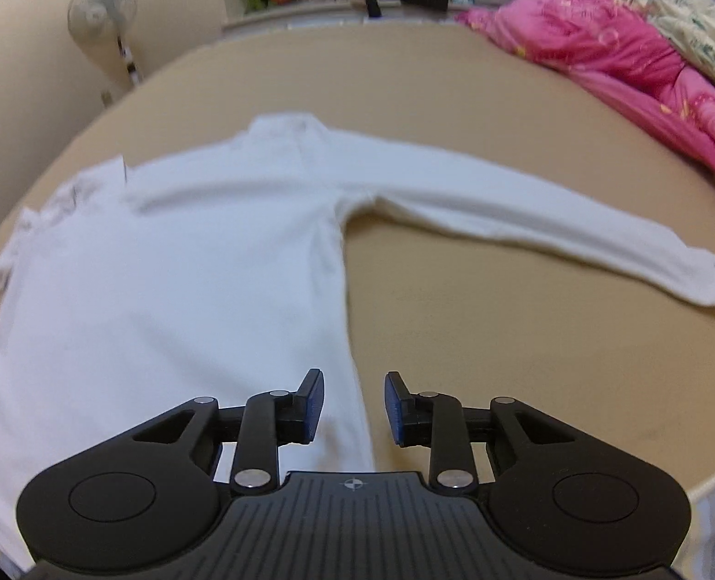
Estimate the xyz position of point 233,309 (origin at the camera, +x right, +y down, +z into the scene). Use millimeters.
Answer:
(-93, 14, 247)

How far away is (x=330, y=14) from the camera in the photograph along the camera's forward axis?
146.2 cm

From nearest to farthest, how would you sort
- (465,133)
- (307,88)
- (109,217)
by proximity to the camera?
(109,217), (465,133), (307,88)

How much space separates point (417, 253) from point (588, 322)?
15.0 cm

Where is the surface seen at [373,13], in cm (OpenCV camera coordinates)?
(8.1, -147.9, 139.7)

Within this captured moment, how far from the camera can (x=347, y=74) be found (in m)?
0.592

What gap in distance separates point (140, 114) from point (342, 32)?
28.05 inches

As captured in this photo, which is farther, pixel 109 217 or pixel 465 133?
pixel 465 133

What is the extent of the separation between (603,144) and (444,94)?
0.282 metres

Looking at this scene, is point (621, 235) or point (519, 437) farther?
point (621, 235)

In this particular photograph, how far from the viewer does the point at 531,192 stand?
31.2 cm

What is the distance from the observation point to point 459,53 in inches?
28.11

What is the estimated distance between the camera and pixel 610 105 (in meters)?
0.555

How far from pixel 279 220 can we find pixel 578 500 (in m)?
0.297

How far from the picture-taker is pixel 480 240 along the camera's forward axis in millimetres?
282

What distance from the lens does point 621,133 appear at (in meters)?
0.460

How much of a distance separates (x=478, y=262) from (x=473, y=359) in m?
0.089

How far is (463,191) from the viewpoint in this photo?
31.1cm

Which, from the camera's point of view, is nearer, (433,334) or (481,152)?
(433,334)

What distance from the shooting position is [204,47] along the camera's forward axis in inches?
42.58

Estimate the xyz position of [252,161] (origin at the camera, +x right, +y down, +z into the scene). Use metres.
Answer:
(-0.123, -0.152, 0.374)

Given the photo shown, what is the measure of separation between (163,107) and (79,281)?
1.770 ft

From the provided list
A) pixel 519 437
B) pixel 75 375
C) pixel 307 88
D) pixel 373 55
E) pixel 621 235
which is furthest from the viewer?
pixel 373 55
